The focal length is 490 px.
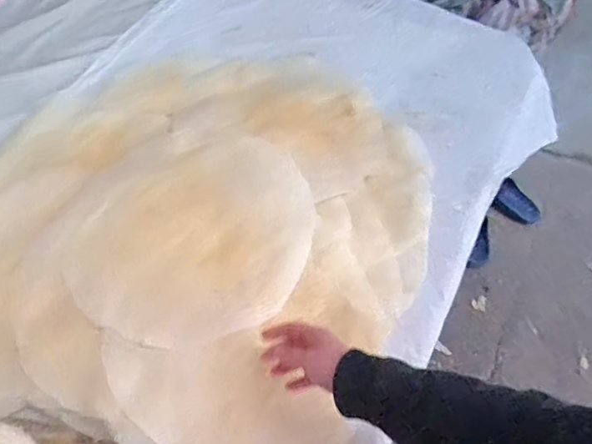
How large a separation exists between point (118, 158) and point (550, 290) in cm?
134.4

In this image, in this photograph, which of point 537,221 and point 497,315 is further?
point 537,221

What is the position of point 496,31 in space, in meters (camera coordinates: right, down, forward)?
(0.433, -0.415, 1.101)

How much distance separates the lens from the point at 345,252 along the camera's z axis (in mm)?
704

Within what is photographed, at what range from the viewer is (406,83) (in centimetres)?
91.4

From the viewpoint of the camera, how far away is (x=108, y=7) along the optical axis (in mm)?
935

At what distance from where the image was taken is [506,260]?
156.2 cm

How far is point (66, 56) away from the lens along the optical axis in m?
0.880

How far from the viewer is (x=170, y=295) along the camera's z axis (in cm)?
63.2

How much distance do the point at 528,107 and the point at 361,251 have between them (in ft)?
1.553

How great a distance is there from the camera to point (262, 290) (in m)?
0.665

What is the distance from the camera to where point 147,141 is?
0.790m

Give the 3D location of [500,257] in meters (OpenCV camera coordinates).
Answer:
(0.628, 0.110, 1.564)

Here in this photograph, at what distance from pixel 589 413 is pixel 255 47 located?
79.2cm

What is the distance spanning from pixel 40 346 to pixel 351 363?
15.59 inches

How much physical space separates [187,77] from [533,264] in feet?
4.041

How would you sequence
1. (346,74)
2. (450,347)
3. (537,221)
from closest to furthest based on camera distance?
(346,74) < (450,347) < (537,221)

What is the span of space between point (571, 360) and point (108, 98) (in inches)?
56.33

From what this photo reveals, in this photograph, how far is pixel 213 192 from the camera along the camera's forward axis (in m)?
0.729

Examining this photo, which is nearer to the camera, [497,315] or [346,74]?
[346,74]

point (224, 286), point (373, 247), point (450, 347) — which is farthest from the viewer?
point (450, 347)

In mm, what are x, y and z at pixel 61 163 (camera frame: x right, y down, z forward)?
(-375, -93, 759)

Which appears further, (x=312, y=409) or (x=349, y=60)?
(x=349, y=60)
